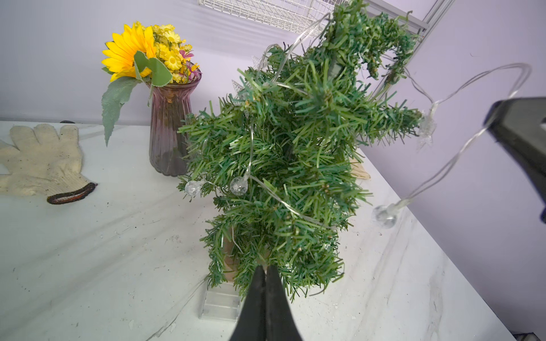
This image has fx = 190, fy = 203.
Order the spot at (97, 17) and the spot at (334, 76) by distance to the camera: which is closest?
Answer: the spot at (334, 76)
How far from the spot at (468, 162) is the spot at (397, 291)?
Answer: 41.1 cm
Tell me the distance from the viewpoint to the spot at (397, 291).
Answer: 43.0 cm
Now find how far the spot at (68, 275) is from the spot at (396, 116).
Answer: 45.5 cm
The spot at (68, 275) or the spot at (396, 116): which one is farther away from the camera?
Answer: the spot at (68, 275)
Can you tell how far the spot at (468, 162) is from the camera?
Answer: 54.8 cm
